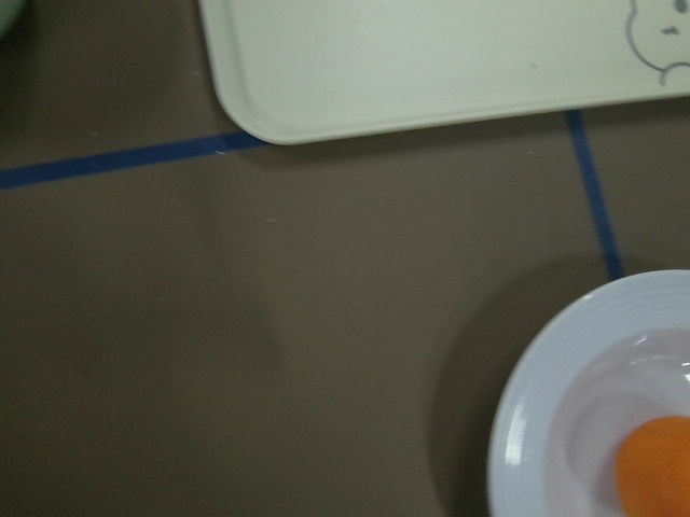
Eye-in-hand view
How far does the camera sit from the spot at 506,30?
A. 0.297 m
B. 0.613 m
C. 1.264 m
A. 0.297 m

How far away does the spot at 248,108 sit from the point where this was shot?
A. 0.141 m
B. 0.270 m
B. 0.270 m

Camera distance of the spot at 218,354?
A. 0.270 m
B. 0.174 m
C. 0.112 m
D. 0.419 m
A. 0.270 m

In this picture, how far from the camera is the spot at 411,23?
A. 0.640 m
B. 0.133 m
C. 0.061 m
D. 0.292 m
D. 0.292 m

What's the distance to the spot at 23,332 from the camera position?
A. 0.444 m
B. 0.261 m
B. 0.261 m

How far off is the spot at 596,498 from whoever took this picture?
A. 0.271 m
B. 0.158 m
A. 0.271 m

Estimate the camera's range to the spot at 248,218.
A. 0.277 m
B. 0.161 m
A. 0.277 m

